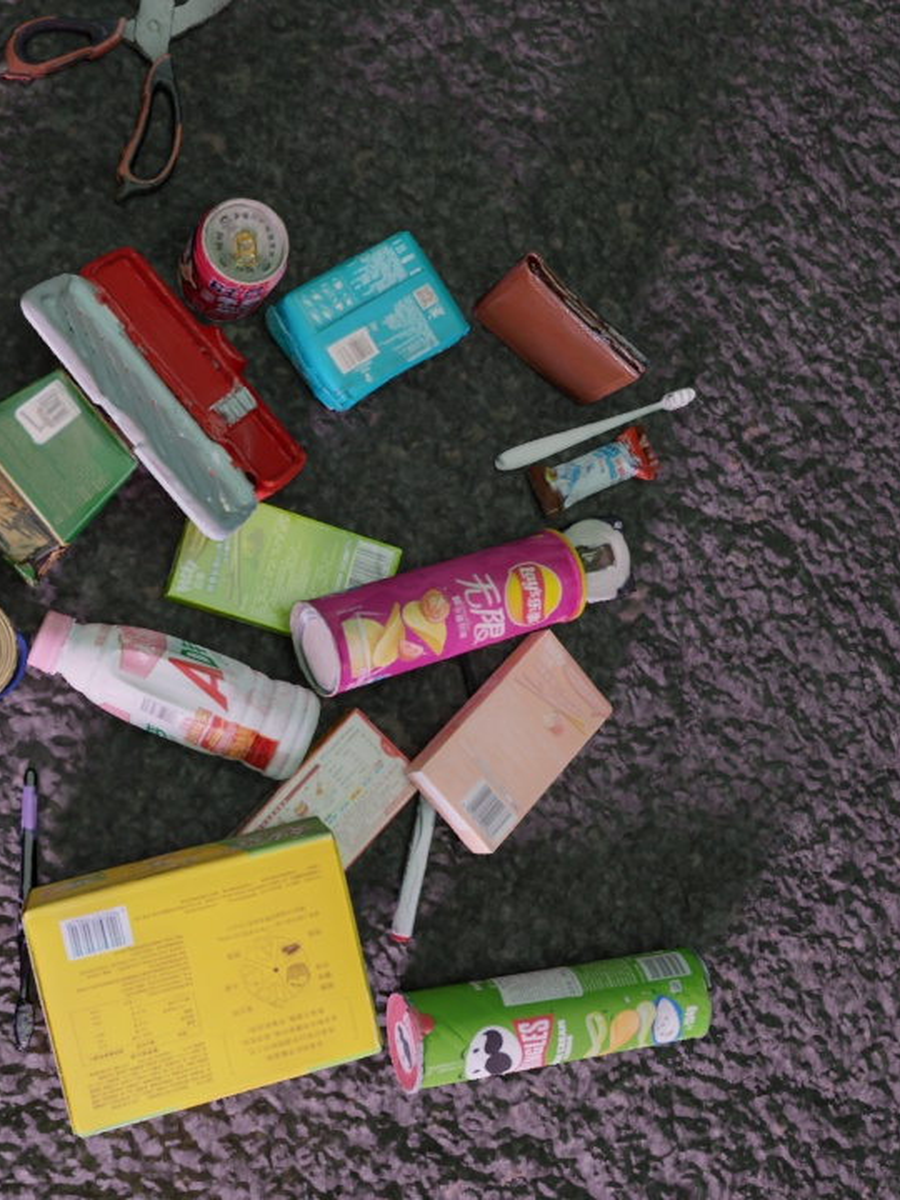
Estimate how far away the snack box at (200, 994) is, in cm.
102.5
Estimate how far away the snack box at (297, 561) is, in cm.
110.2
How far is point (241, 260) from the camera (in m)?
1.038
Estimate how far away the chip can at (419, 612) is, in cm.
109.3
